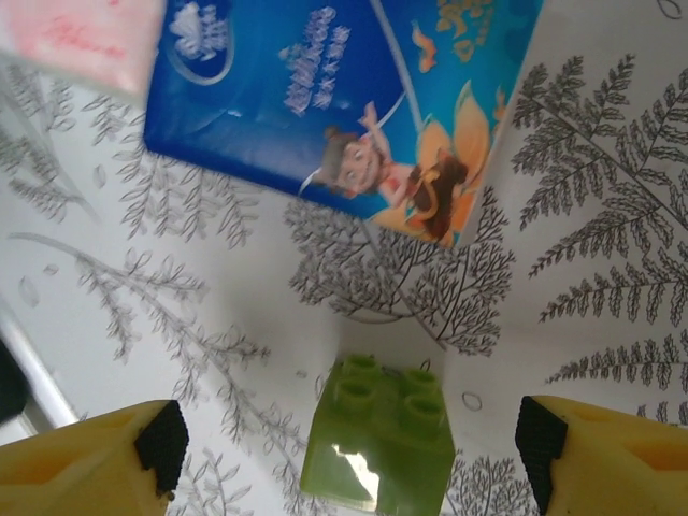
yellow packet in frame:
No.
